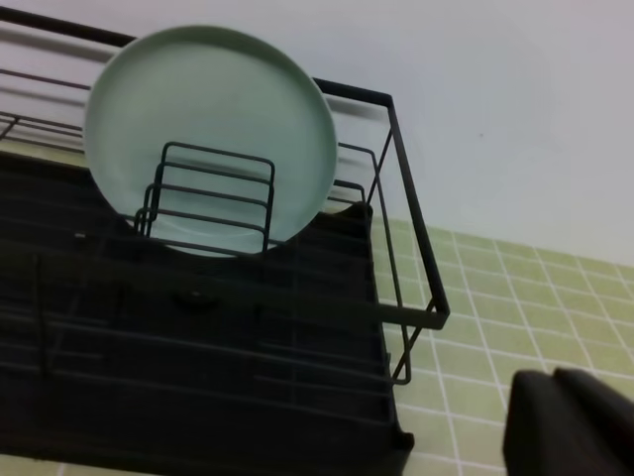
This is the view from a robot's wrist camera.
Query: How far into the scene is the spot at pixel (340, 145), counting from the camera?
A. 2178 mm
B. 1204 mm
C. 665 mm
Result: C
Query: Judging from the image, how far is the mint plate at (213, 133) from the spot at pixel (340, 145)?
A. 90 mm
B. 182 mm
Result: B
Query: please estimate depth for the mint plate at (213, 133)
A. 269 mm
B. 528 mm
C. 377 mm
D. 740 mm
Result: B
Query: Compare the depth of the spot at pixel (233, 414) and the spot at pixel (332, 286). Which is farther?
A. the spot at pixel (233, 414)
B. the spot at pixel (332, 286)
Result: B
Query: 1000 mm — is the spot at pixel (617, 366) closer than that to the camera?
A. No
B. Yes
Result: B
Query: Which has the larger depth value, the spot at pixel (474, 198) or the spot at pixel (601, 374)?
A. the spot at pixel (474, 198)
B. the spot at pixel (601, 374)
Result: A
